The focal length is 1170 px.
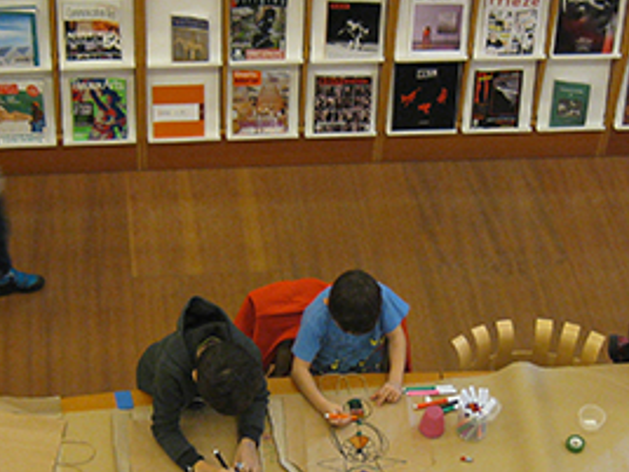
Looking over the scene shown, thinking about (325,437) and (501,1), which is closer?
(325,437)

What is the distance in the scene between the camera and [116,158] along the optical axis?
582 cm

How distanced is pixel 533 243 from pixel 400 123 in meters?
0.95

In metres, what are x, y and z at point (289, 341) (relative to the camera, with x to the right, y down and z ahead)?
(-0.08, 0.35, 3.82)

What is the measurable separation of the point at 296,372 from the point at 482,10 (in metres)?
2.78

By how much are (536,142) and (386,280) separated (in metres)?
1.31

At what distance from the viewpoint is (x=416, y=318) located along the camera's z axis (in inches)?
201

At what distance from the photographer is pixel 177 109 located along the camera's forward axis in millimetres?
5752

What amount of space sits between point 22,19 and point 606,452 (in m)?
3.41

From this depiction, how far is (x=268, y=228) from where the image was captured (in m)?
5.55

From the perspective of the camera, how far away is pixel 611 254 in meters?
5.52

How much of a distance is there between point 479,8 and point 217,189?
1543 millimetres

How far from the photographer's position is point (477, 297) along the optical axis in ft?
17.2

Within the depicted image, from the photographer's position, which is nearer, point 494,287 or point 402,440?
point 402,440

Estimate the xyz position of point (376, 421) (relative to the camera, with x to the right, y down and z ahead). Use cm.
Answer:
(19, 56, 351)

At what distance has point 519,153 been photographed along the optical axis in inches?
241

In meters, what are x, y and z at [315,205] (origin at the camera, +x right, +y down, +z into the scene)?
(0.01, -0.14, 5.70)

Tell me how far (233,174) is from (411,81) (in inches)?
39.5

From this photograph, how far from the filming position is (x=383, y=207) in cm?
571

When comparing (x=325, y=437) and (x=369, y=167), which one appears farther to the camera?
(x=369, y=167)

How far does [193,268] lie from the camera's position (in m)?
5.31
